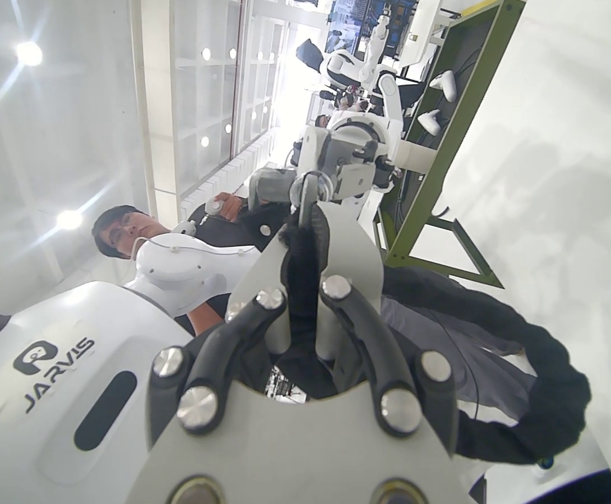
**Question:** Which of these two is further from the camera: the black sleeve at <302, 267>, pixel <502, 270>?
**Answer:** pixel <502, 270>

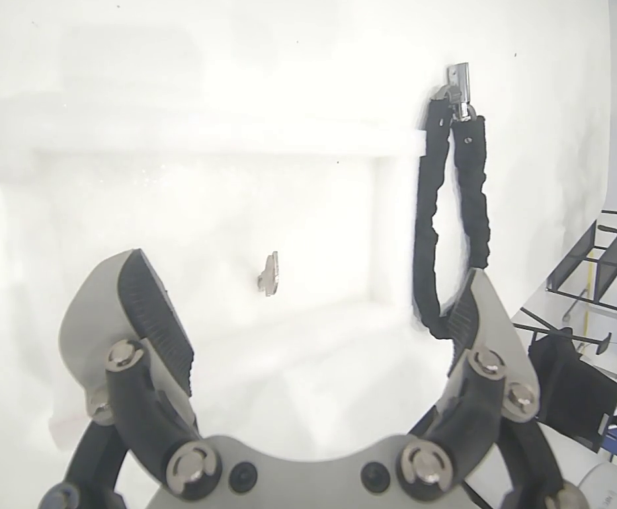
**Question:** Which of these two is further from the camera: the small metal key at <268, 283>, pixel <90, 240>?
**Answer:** small metal key at <268, 283>

